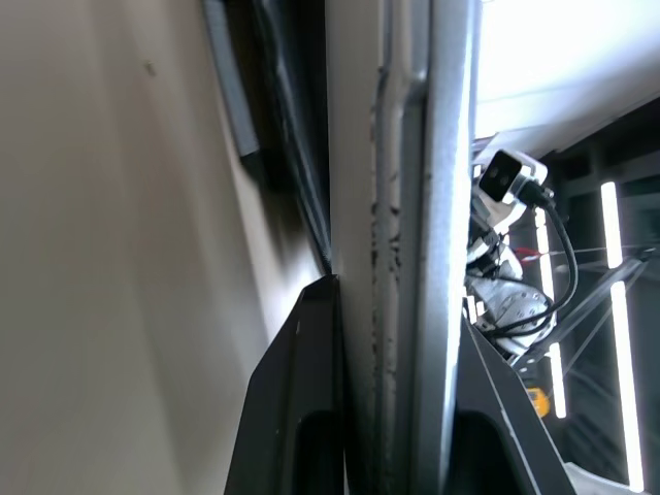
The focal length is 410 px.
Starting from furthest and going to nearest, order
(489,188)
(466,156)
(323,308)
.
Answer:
(489,188) > (323,308) > (466,156)

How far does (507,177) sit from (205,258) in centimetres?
27.6

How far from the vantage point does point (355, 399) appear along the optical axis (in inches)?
2.54

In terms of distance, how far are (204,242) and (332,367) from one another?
108 mm

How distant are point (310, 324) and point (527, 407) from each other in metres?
0.04

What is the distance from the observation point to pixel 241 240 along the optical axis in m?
0.19

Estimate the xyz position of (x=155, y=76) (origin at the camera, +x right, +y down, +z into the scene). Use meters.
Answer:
(-0.064, -0.063, 0.147)

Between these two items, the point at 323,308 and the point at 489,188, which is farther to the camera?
the point at 489,188

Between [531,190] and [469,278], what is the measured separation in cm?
10.3

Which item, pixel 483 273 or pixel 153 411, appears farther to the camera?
pixel 483 273

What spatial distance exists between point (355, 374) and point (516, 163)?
333 mm

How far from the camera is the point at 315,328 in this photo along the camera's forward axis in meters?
0.07

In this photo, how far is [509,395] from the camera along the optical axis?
64 millimetres

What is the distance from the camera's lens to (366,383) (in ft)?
0.20

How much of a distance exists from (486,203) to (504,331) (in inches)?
5.18

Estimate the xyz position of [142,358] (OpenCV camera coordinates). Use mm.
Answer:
(-53, 31, 115)

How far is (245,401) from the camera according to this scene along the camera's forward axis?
6.3cm

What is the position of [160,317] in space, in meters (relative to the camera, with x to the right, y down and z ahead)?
(-0.052, 0.021, 0.125)

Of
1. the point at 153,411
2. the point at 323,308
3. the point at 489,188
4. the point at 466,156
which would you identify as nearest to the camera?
the point at 466,156

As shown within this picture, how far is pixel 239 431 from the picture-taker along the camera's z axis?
0.06 m

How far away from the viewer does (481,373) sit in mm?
66

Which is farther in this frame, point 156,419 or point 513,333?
point 513,333

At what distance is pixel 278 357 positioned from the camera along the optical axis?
0.07 metres
